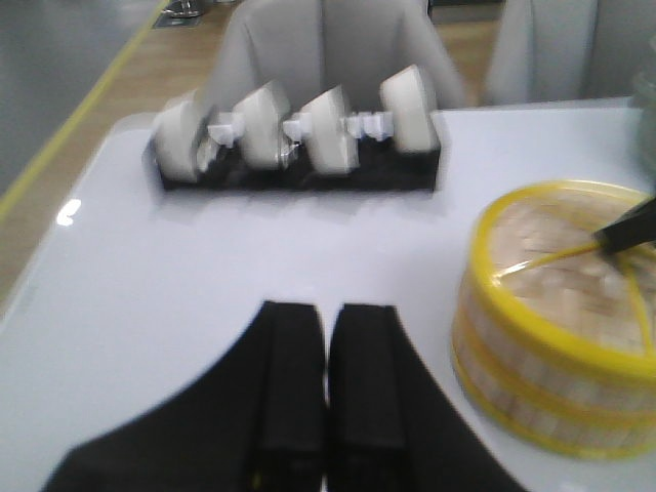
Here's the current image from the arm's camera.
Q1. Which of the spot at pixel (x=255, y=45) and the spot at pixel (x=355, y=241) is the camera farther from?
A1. The spot at pixel (x=255, y=45)

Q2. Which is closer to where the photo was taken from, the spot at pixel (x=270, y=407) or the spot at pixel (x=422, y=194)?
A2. The spot at pixel (x=270, y=407)

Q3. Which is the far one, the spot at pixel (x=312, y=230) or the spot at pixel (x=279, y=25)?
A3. The spot at pixel (x=279, y=25)

